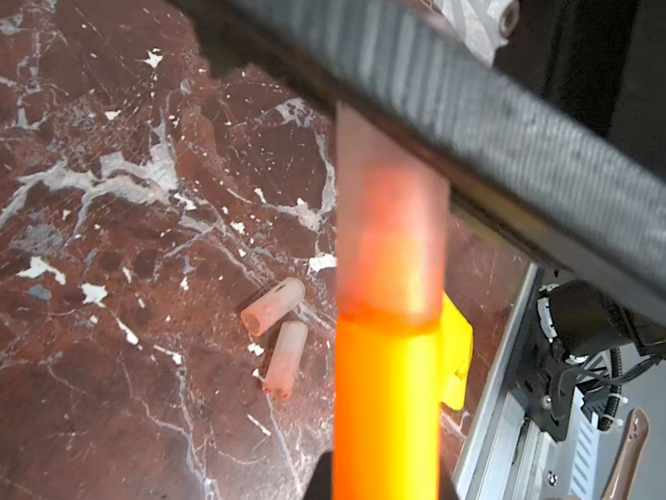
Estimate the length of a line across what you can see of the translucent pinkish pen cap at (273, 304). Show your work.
Real size ≈ 3.8 cm
Opposite edges: (246, 327), (302, 282)
Size in the image = √((302 - 246)² + (327 - 282)²) = 72 px
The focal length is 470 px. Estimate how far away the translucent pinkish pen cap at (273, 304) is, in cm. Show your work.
Distance = focal length · real size / size in the image = 470 · 3.8 / 72 = 24.8 cm
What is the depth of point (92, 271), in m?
0.216
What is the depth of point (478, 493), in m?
0.307
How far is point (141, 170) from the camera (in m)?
0.252
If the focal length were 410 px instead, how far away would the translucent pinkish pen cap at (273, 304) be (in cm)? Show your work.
Distance = focal length · real size / size in the image = 410 · 3.8 / 72 = 21.6 cm
